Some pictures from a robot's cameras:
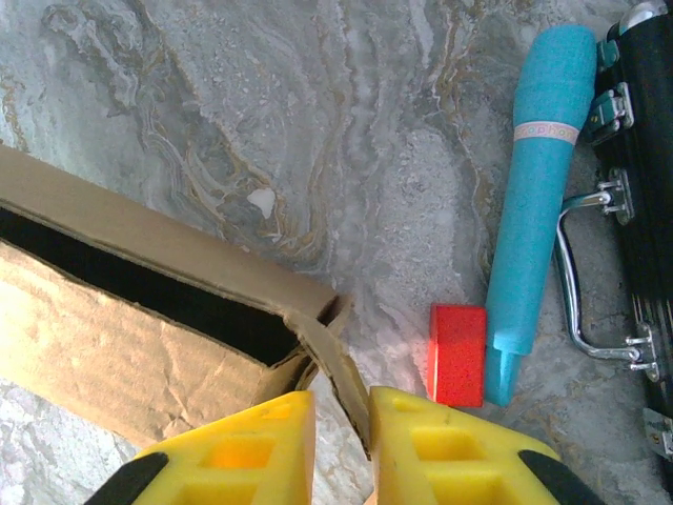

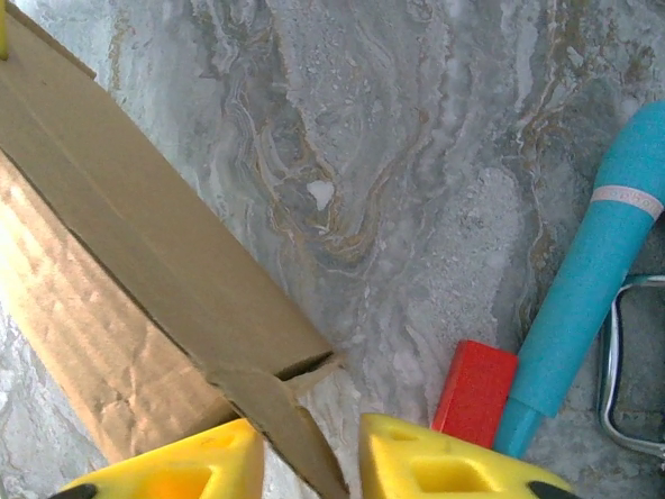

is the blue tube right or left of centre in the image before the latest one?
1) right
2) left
1

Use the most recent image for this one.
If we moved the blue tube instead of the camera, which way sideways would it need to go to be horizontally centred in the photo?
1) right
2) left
2

